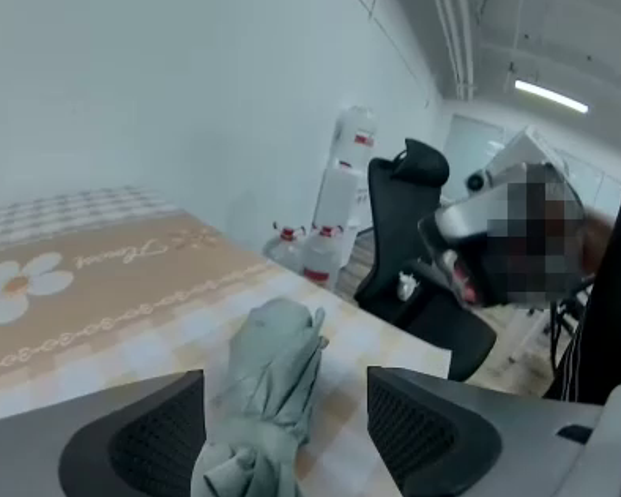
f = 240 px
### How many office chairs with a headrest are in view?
One chair

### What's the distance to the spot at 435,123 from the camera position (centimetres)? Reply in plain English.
Depth: 382.4 cm.

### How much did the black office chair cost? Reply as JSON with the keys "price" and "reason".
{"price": null, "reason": "The photo doesn't show what the chair cost, so I can't tell."}

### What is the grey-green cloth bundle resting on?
The checked tablecloth

